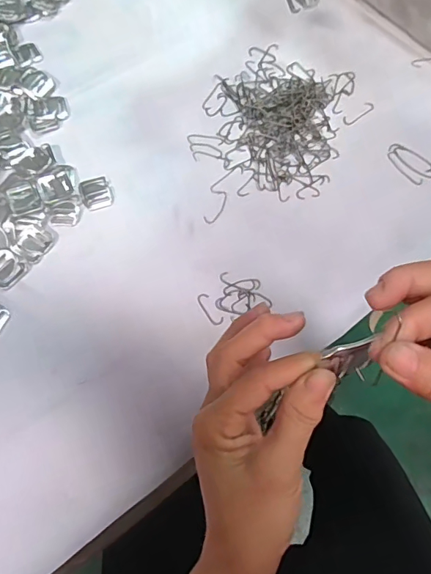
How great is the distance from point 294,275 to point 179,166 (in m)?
0.17

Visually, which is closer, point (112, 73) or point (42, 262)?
point (42, 262)

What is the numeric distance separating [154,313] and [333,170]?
0.25 metres

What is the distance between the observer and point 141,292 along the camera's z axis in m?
0.42

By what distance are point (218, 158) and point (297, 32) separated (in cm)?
21.5

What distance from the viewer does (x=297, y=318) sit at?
23.7 centimetres

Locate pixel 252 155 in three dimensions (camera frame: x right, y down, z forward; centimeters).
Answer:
(4.0, -14.2, 47.9)

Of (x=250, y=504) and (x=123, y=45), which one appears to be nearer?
(x=250, y=504)

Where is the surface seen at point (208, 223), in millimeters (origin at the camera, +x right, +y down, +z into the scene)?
(-7, -65, 448)

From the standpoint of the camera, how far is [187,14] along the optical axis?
1.813ft

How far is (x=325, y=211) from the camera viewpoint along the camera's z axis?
18.09 inches

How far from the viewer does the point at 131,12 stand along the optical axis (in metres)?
0.55

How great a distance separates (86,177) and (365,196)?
0.971ft

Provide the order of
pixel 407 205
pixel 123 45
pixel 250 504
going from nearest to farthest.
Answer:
1. pixel 250 504
2. pixel 407 205
3. pixel 123 45

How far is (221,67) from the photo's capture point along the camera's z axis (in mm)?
522

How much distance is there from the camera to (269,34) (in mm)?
544

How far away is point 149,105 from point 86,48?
116 mm

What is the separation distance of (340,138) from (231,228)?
0.551 feet

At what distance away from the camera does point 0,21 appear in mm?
525

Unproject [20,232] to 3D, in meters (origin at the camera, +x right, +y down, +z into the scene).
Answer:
(-0.189, -0.053, 0.429)

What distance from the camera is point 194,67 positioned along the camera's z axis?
0.52 meters

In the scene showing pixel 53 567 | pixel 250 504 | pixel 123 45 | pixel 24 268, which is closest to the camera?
pixel 250 504

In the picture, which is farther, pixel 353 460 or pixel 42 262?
pixel 353 460
